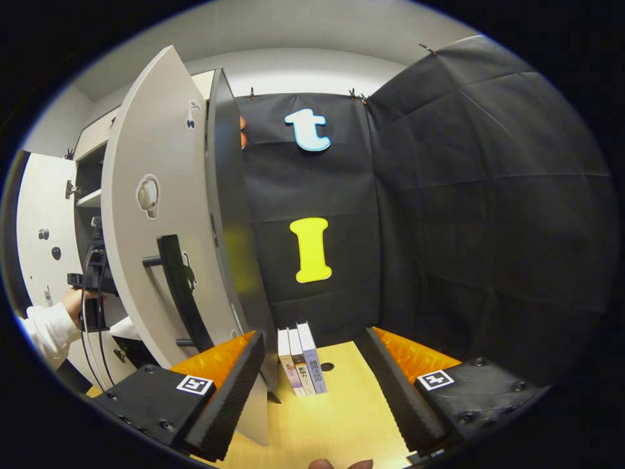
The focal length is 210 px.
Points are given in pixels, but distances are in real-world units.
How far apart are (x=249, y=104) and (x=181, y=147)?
0.935 meters

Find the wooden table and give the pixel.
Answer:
(335, 416)

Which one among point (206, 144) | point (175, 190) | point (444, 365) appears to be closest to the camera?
point (444, 365)

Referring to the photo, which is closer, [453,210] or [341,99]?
[453,210]

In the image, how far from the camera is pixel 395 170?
88.2 centimetres

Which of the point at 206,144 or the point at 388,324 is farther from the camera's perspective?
the point at 388,324

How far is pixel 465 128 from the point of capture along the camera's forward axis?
18.32 inches

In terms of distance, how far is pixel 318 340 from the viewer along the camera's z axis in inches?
38.18

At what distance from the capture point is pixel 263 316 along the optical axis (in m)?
0.541

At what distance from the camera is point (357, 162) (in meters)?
1.009

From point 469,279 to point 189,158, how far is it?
2.705 feet

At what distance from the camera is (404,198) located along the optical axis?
2.796 ft

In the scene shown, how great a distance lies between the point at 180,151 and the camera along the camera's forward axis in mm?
234

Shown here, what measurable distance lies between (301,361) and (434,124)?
993 millimetres

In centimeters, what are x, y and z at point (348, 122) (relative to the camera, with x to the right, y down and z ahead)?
(20.4, -71.3, 100.9)

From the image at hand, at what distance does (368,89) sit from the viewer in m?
1.057

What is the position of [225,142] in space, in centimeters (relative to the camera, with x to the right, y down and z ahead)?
(-20.6, -25.1, 42.3)

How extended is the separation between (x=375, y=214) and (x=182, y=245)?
3.113 ft
